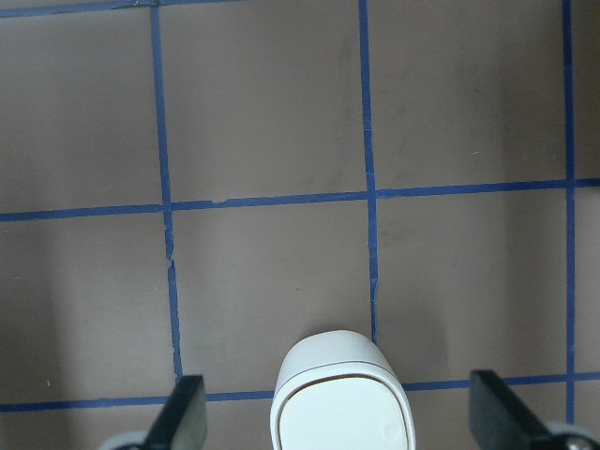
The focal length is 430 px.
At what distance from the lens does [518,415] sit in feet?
0.376

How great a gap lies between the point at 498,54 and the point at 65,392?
662 millimetres

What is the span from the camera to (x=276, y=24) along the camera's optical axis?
497 mm

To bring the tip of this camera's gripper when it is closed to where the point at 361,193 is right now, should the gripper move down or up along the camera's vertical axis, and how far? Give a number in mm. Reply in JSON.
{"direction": "up", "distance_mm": 94}

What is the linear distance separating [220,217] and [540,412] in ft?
1.521

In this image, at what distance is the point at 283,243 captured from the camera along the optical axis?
1.708 ft

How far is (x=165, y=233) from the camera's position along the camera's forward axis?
51.8 cm

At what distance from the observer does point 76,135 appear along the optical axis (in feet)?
1.662

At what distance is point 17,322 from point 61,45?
0.335 m

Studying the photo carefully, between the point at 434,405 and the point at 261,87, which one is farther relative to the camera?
the point at 434,405

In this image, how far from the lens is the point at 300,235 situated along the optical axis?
0.520 metres

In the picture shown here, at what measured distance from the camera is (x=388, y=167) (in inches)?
20.18

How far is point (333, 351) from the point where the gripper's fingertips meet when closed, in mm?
299

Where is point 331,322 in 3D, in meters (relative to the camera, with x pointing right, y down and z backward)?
(0.031, 0.123, -0.529)

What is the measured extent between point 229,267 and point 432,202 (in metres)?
0.256

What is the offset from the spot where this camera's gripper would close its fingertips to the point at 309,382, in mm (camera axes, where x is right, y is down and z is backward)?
(-7, 88, -239)

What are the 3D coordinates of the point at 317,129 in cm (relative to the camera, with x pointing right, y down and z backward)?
(1.4, -10.8, -50.8)

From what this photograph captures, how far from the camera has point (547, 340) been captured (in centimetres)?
53.0

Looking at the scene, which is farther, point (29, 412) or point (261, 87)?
point (29, 412)

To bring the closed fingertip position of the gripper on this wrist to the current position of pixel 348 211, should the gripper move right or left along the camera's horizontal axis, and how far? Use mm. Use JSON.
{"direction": "right", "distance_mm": 40}

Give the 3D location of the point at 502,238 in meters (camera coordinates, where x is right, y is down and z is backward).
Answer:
(0.237, 0.020, -0.520)

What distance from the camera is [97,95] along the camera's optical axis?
0.502m

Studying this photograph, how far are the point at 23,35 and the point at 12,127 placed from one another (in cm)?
10.8

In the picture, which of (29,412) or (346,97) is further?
(29,412)

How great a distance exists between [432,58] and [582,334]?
38.1 centimetres
